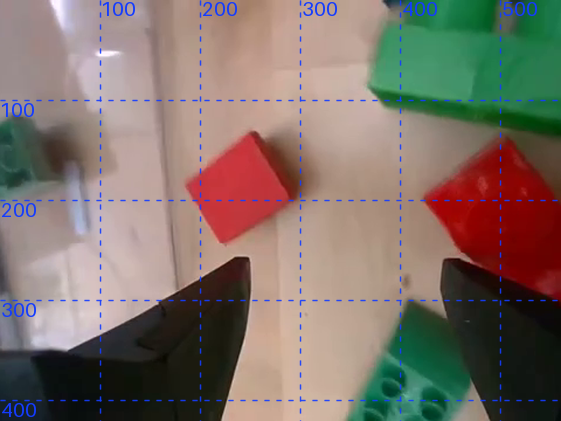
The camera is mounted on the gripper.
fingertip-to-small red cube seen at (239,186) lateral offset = 0.04 metres left
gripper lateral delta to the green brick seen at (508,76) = 0.04 metres right
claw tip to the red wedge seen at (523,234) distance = 0.05 metres
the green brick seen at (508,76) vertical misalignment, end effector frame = 0.06 metres up
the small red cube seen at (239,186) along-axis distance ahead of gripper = 0.04 metres
